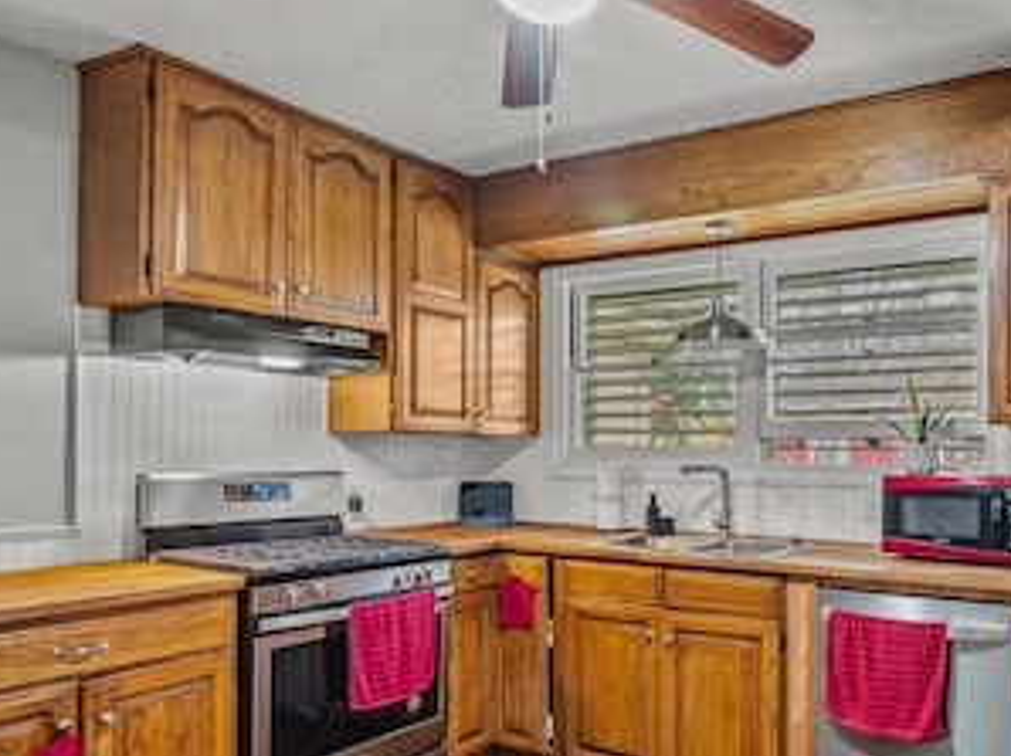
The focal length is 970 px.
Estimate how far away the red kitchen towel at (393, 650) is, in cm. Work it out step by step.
Opposite edges: (393, 594), (393, 706)
Physical size ≈ 36.0 cm
Size in pixels = 706 − 594 = 112 px
Depth = focal length × physical size ÷ size in pixels = 970 × 36.0 ÷ 112 = 311.8 cm
